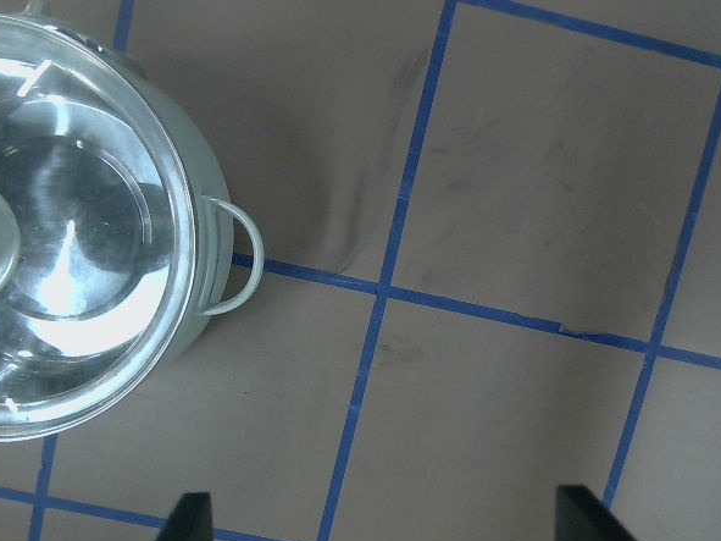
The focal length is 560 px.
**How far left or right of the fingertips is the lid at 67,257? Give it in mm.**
Left 195 millimeters.

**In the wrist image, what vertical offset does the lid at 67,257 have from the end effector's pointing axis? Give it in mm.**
Up 62 millimeters.

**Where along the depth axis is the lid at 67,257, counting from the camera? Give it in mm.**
Approx. 381 millimeters.

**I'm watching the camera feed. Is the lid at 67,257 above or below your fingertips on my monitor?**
Above.

